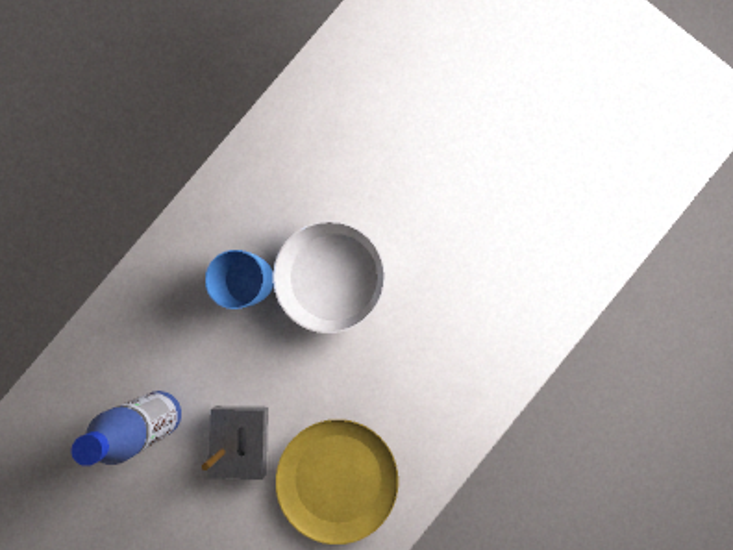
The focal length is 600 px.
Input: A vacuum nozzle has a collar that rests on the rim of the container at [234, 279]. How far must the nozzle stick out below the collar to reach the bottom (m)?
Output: 0.060
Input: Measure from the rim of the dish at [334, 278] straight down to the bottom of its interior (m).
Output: 0.040
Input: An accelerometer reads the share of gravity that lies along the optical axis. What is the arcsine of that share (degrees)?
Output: 85
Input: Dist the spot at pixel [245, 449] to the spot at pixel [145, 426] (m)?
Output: 0.134
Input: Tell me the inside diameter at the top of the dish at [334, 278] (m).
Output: 0.129
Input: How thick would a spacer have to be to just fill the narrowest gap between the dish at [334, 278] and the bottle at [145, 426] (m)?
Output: 0.180
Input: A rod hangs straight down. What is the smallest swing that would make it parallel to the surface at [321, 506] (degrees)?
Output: 90
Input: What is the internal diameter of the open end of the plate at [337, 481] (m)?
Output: 0.147
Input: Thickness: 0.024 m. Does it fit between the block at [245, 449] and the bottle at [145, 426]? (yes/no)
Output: yes
